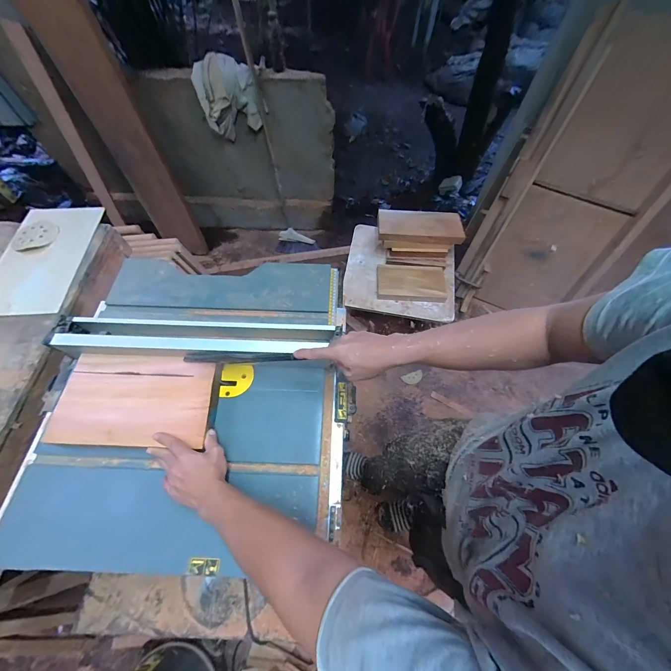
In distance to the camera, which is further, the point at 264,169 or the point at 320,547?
the point at 264,169

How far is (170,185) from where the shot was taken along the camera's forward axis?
170.5 cm

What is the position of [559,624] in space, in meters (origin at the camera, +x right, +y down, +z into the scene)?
(0.134, 0.174, 0.176)

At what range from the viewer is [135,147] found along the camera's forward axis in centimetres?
151.0

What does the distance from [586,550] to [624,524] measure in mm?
32

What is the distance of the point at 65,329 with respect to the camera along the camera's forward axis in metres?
0.642

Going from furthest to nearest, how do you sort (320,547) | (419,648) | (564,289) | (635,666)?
(564,289) → (320,547) → (419,648) → (635,666)

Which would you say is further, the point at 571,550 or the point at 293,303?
the point at 293,303

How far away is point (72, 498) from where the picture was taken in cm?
54.2

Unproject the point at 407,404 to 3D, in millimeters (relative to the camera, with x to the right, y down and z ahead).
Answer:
(379, 364, 1537)

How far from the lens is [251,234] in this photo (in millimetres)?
1926

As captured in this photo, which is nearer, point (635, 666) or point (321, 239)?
point (635, 666)

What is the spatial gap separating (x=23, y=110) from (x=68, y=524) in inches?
93.72

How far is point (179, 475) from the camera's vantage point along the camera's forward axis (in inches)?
19.05

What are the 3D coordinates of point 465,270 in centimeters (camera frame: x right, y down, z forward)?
(78.9, -39.7, 177.7)

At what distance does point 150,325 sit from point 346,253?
1.446 m

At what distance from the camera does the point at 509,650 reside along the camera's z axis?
186mm

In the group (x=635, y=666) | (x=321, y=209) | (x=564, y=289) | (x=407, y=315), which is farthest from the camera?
(x=321, y=209)

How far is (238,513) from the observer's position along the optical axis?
39.0cm

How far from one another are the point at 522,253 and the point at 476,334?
63.55 inches

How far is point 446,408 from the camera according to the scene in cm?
154.5

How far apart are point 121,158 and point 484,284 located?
2146mm

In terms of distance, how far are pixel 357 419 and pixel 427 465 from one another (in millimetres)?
872
